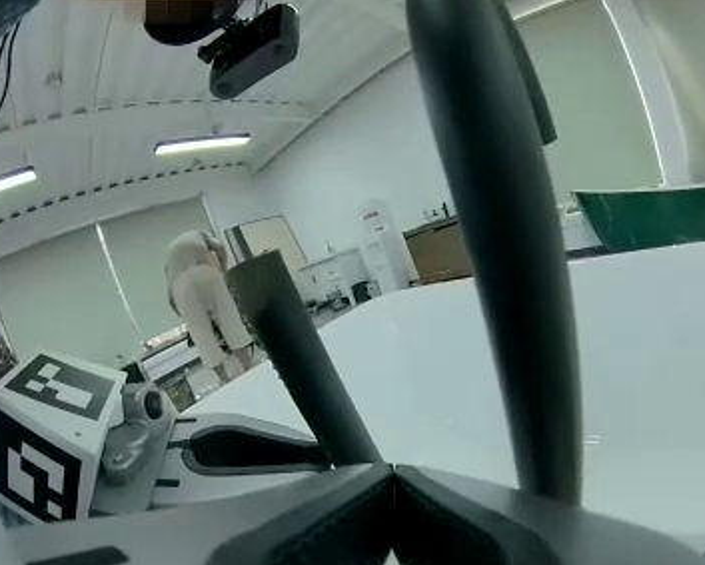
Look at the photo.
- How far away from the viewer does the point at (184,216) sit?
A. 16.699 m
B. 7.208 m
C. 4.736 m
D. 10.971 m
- C
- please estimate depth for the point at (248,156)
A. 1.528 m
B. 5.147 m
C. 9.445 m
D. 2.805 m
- B
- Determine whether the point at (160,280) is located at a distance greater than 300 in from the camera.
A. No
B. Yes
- A
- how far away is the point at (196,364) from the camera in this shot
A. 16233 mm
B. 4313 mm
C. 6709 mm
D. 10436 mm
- B
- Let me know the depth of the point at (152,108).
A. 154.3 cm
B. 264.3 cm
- B
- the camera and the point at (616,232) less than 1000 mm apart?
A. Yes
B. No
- B
